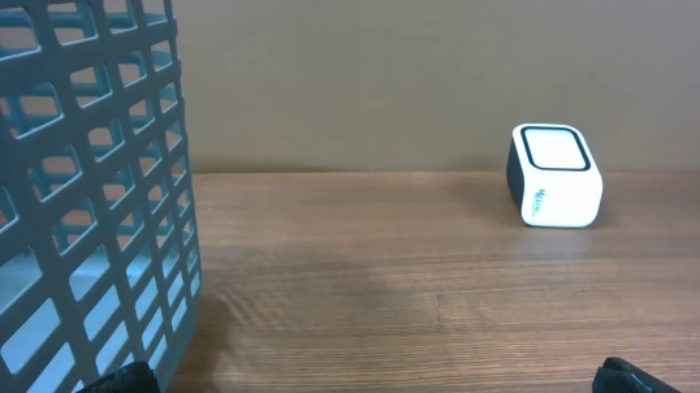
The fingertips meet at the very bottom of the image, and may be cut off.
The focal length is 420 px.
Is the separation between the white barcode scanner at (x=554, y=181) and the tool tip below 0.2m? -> No.
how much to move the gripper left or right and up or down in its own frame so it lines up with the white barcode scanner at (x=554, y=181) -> Right by 0.196m, down by 0.082m.
